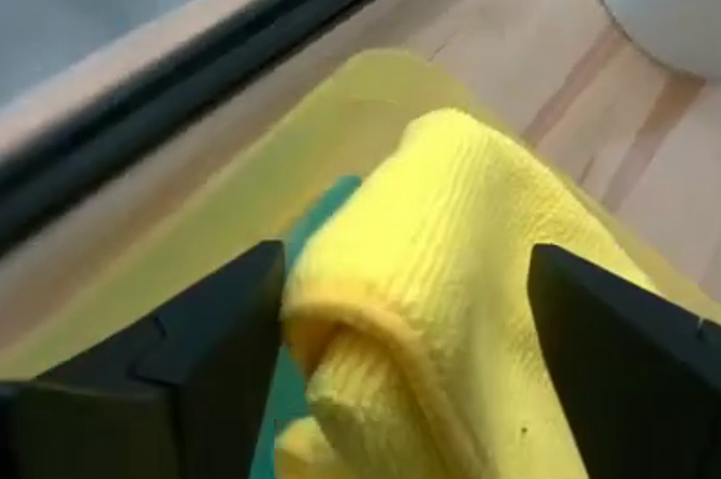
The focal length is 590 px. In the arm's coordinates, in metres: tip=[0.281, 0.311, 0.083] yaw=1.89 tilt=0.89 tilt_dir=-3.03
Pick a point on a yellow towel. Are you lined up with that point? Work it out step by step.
Yellow towel: pixel (440, 418)
Going straight down, the gripper lands at: (419, 272)
Offset right in the picture ≈ 0.000 m
Offset up in the picture ≈ -0.026 m
Picture right, in the arm's axes = (cos(yaw), sin(yaw)) = (cos(1.89), sin(1.89)) = (-0.314, 0.949)
Picture up, in the arm's axes = (-sin(yaw), cos(yaw)) = (-0.949, -0.314)
Move = offset right × picture right + offset up × picture up = 0.000 × (-0.314, 0.949) + (-0.026) × (-0.949, -0.314) = (0.025, 0.008) m
Goal = tip + move = (0.281, 0.311) + (0.025, 0.008) = (0.306, 0.319) m
Length of the move = √(0.025² + 0.008²) = 0.026 m
Lined up (within 0.02 m)? 0.026 ≥ 0.02, so no
